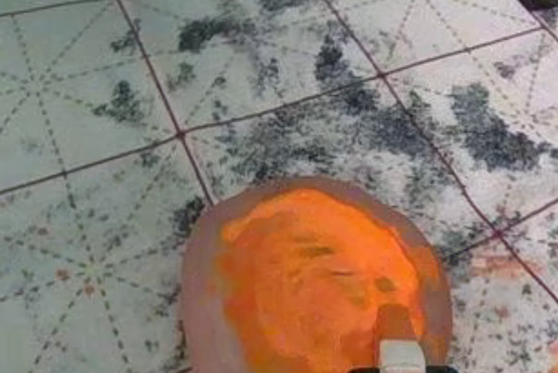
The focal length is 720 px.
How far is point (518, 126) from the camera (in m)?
0.329
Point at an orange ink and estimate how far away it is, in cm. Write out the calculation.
Location: (309, 268)
Edge pixels: (241, 345), (391, 229)
Size in pixels = √((391 - 241)² + (345 - 229)²) = 190 px
True size ≈ 6.8 cm
Depth = focal length · true size / size in pixels = 720 · 6.8 / 190 = 25.8 cm
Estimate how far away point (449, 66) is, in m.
0.350
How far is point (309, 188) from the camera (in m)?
0.276
